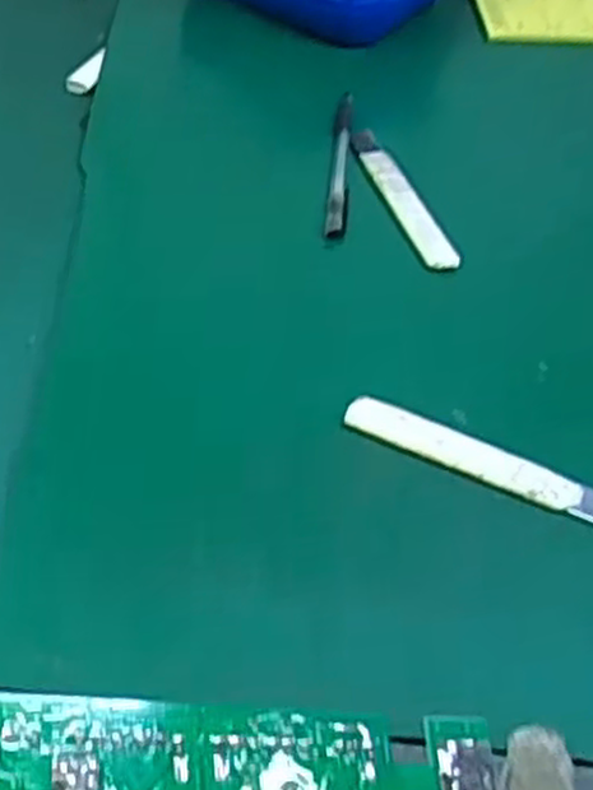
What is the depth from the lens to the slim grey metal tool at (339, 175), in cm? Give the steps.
Opposite edges: (347, 93), (333, 241)
Actual size across the line of sight ≈ 9.9 cm
Size in the image = √((347 − 333)² + (241 − 93)²) = 149 px
Focal length ≈ 970 px
Depth = focal length × actual size ÷ size in the image = 970 × 9.9 ÷ 149 = 64.4 cm
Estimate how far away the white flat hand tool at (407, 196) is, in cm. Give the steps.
Opposite edges: (355, 131), (449, 271)
Actual size across the line of sight ≈ 10.8 cm
Size in the image = √((449 − 355)² + (271 − 131)²) = 169 px
Depth = focal length × actual size ÷ size in the image = 970 × 10.8 ÷ 169 = 62.0 cm
